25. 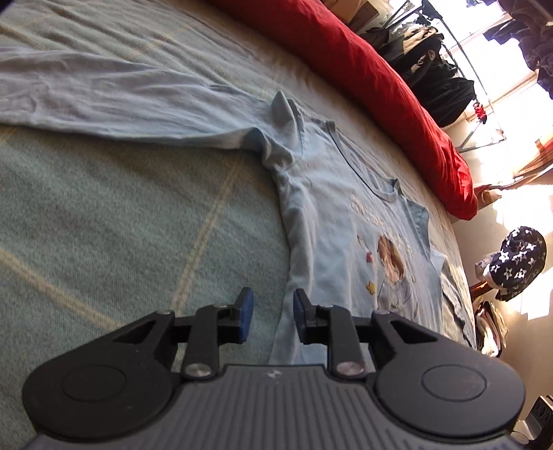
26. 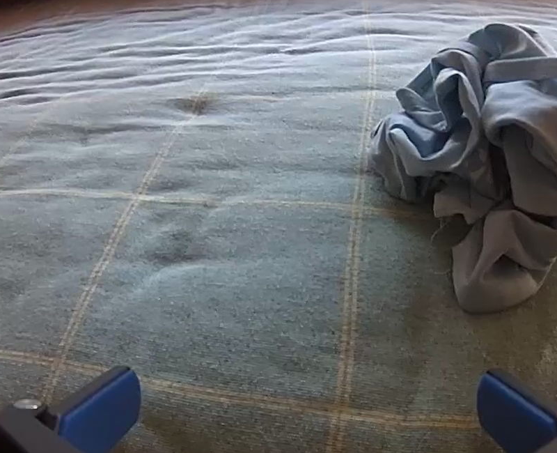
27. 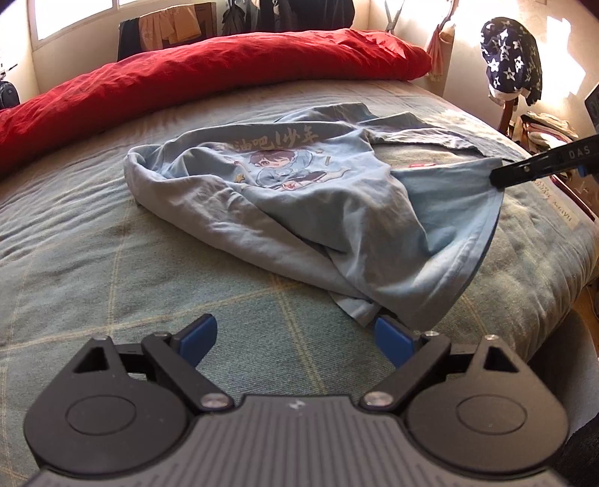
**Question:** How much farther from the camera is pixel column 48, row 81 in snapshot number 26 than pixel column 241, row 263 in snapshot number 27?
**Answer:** 30.5 centimetres

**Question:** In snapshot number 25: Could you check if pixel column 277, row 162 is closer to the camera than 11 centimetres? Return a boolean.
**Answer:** False

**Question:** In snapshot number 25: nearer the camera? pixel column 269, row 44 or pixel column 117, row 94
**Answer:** Pixel column 117, row 94

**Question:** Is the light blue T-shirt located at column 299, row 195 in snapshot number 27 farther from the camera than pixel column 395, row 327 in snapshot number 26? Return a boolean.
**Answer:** False

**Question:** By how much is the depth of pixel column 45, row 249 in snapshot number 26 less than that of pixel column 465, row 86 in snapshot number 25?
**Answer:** 89.0 centimetres

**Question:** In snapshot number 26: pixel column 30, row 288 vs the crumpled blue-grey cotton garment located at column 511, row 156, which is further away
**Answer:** Pixel column 30, row 288

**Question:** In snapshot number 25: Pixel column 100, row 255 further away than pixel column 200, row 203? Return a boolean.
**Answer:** False

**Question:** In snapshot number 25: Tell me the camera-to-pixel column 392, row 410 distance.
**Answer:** Around 4.4 centimetres

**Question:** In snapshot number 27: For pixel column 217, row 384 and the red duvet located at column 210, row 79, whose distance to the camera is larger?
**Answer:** The red duvet located at column 210, row 79

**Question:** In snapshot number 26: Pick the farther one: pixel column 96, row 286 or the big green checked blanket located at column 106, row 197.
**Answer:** The big green checked blanket located at column 106, row 197

